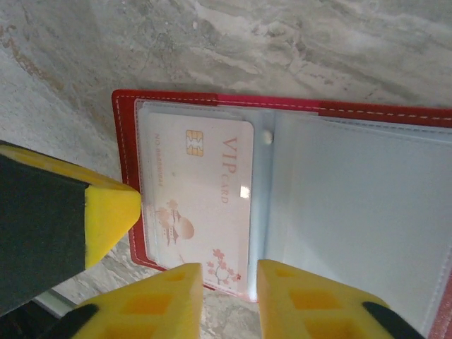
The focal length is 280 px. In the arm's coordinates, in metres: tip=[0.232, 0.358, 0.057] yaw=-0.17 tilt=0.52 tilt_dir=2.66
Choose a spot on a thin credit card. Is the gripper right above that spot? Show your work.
Thin credit card: pixel (196, 159)
Going straight down, the gripper lands at: (268, 227)
Error right in the image ≈ -0.034 m
Error up in the image ≈ 0.030 m
Image right, in the arm's axes = (cos(yaw), sin(yaw)) = (cos(-0.17), sin(-0.17)) = (0.986, -0.169)
Image up, in the arm's axes = (-sin(yaw), cos(yaw)) = (0.169, 0.986)
Move = error right × image right + error up × image up = -0.034 × (0.986, -0.169) + 0.030 × (0.169, 0.986) = (-0.028, 0.035) m
Goal = tip + move = (0.232, 0.358) + (-0.028, 0.035) = (0.204, 0.393) m
Length of the move = √((-0.028)² + 0.035²) = 0.045 m
Lined up (within 0.02 m)? 0.045 ≥ 0.02, so no
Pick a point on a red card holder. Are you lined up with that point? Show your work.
Red card holder: pixel (123, 98)
Going straight down, the gripper lands at: (268, 227)
Error right in the image ≈ -0.078 m
Error up in the image ≈ 0.057 m
Image right, in the arm's axes = (cos(yaw), sin(yaw)) = (cos(-0.17), sin(-0.17)) = (0.986, -0.169)
Image up, in the arm's axes = (-sin(yaw), cos(yaw)) = (0.169, 0.986)
Move = error right × image right + error up × image up = -0.078 × (0.986, -0.169) + 0.057 × (0.169, 0.986) = (-0.067, 0.069) m
Goal = tip + move = (0.232, 0.358) + (-0.067, 0.069) = (0.165, 0.427) m
Length of the move = √((-0.067)² + 0.069²) = 0.096 m
Lined up (within 0.02 m)? 0.096 ≥ 0.02, so no
